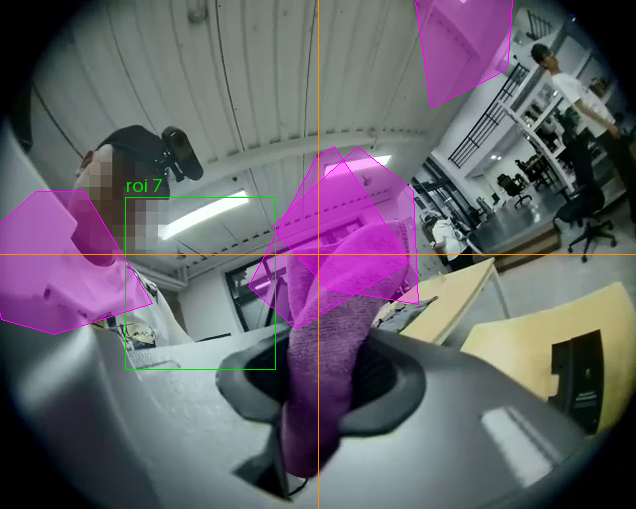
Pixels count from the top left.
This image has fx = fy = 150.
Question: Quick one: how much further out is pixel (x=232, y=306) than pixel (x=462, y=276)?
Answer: 1.61 m

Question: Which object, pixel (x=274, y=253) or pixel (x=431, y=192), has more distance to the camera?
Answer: pixel (x=431, y=192)

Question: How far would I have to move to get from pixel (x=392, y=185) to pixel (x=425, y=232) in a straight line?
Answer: 1.49 m

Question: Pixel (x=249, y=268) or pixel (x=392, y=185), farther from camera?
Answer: pixel (x=392, y=185)

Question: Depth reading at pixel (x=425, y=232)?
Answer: 3.43 m

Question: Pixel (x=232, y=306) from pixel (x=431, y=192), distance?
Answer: 6.97 m

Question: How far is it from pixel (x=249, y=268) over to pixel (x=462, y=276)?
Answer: 3.46 m

